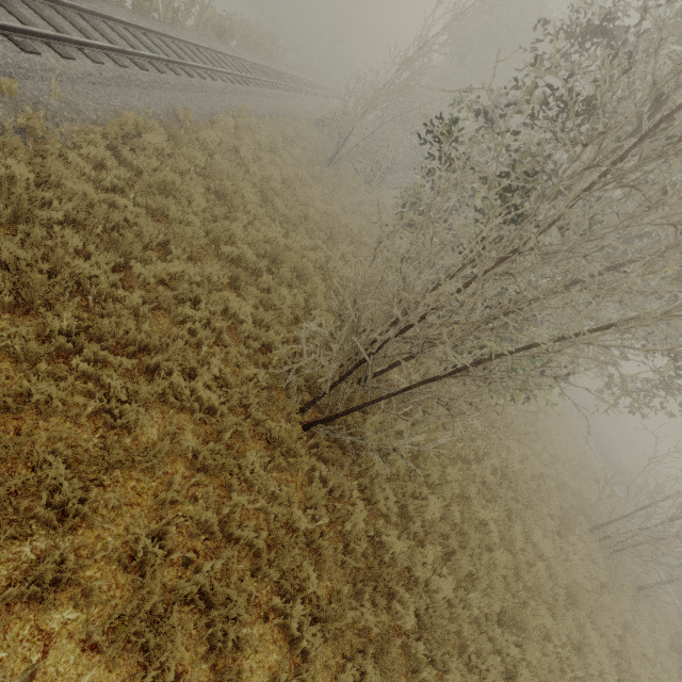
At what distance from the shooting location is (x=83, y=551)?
12.4 ft

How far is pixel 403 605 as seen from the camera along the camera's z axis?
19.0 ft

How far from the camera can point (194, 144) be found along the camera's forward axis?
10.1 meters

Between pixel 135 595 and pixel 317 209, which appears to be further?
pixel 317 209

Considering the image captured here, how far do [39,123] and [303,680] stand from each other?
33.7 ft

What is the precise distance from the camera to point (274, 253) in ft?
30.8

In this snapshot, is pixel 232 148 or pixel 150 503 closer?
pixel 150 503

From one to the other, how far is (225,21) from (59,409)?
1093 inches

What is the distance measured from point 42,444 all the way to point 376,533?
5.37m

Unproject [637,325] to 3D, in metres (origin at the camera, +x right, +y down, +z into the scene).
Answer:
(3.36, -0.18, 3.86)

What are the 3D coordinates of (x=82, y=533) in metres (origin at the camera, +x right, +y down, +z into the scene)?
(-2.93, 2.18, 3.86)

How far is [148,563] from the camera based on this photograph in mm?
3867

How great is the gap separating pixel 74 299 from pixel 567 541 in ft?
48.6

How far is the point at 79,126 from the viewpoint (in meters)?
7.46

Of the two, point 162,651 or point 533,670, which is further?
point 533,670

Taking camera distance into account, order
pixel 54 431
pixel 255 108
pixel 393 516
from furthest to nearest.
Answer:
pixel 255 108 → pixel 393 516 → pixel 54 431

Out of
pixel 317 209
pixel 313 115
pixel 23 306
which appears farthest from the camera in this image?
pixel 313 115

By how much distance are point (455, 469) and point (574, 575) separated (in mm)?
4940

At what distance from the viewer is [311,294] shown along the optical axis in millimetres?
9961

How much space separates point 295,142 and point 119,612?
65.6ft
